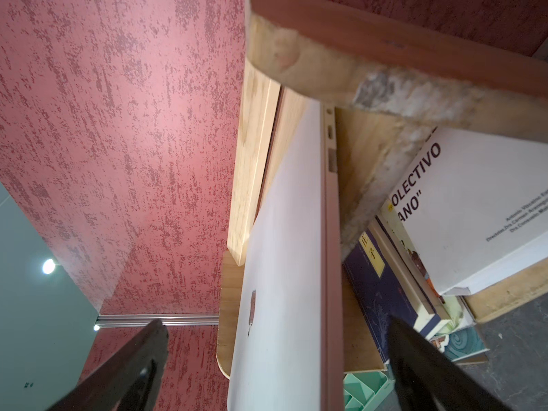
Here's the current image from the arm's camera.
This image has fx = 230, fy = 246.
Is the distance from the camera to point (x=486, y=283) smaller than the distance from the camera to point (x=114, y=379)? Answer yes or no. -> No.
Guess how far point (x=234, y=344) is from the lens. -> 33.7 centimetres.
Camera-to-point (x=214, y=281) range? -> 81.8 centimetres.
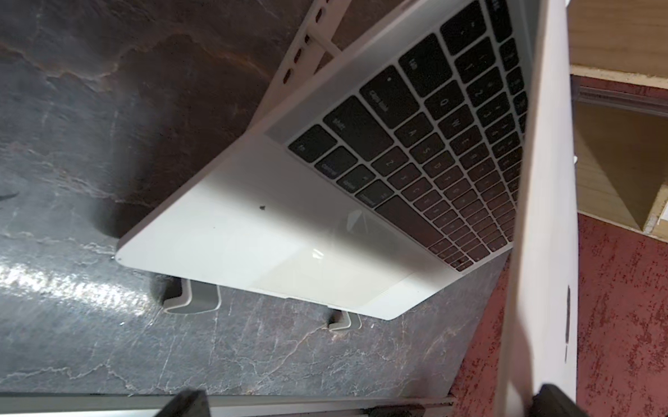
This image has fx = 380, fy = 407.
Is the distance from the camera to point (x=457, y=157) smaller than the distance from the camera to point (x=18, y=227)? Answer yes or no. -> No.
Guess how far point (x=131, y=400) is from the lens. -> 23.1 centimetres.
Camera-to-point (x=182, y=284) range? -> 21.3 centimetres.
